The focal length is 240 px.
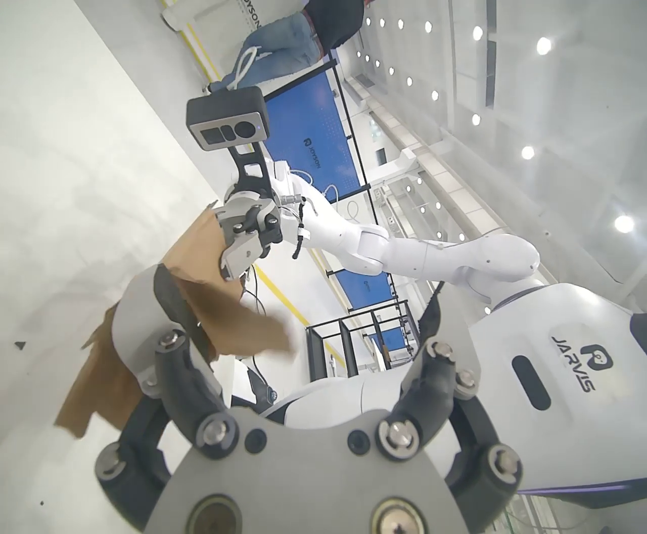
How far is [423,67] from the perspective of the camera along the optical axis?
13.881 ft

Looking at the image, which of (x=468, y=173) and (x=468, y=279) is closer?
(x=468, y=279)

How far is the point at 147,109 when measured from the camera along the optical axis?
42.6 centimetres

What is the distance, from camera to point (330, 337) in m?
2.87

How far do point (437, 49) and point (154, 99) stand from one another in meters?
4.67

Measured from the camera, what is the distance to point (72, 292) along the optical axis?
23.5 cm

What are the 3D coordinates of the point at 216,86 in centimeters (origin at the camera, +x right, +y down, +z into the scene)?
(-82.6, -165.2, 207.8)

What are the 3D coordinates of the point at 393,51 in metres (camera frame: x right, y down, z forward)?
(1.745, -4.552, 4.737)

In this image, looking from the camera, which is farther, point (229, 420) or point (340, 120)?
point (340, 120)

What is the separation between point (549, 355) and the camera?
0.934 feet

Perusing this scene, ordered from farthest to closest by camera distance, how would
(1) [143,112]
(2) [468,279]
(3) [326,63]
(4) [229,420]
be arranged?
(3) [326,63]
(2) [468,279]
(1) [143,112]
(4) [229,420]

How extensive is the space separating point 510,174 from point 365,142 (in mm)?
3134

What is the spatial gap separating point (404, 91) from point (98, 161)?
21.381ft

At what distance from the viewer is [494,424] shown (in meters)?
0.31

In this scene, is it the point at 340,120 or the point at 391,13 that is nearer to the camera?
the point at 340,120

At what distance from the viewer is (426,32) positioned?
375.6cm

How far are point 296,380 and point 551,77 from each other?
167.66 inches

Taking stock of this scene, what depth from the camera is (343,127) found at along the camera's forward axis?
278.5 cm

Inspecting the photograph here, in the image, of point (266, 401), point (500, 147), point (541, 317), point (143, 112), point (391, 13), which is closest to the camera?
point (541, 317)

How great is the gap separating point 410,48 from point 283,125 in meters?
3.68

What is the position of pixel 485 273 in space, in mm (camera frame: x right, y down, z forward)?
(346, 3, 463)

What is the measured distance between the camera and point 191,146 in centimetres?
167.4

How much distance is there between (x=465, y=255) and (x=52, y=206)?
25.25 inches
